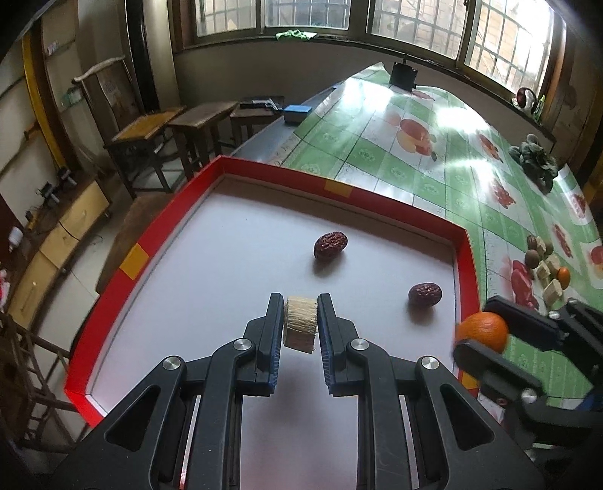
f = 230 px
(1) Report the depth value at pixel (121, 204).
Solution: 1.266 metres
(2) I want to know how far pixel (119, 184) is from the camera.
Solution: 1.379 metres
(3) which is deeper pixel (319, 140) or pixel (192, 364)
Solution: pixel (319, 140)
